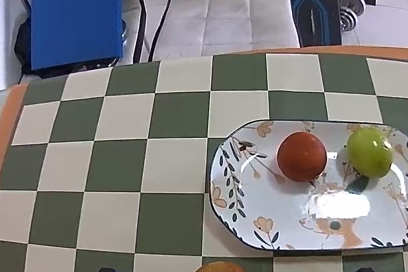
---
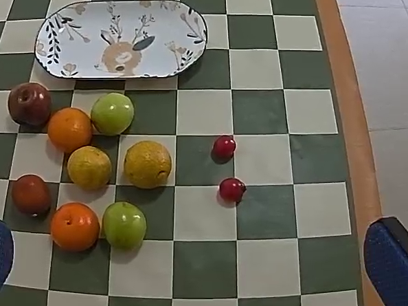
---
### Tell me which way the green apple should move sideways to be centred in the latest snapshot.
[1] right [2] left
1

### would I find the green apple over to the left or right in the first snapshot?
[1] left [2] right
2

